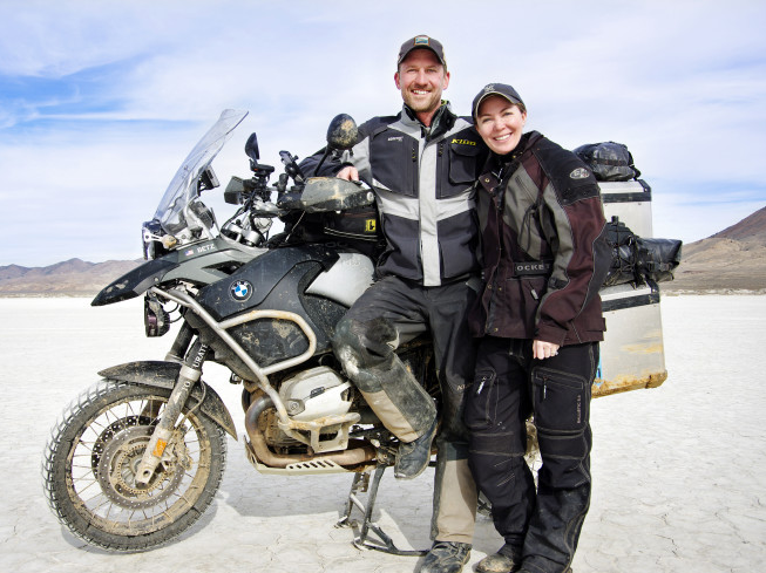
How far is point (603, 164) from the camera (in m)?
3.441
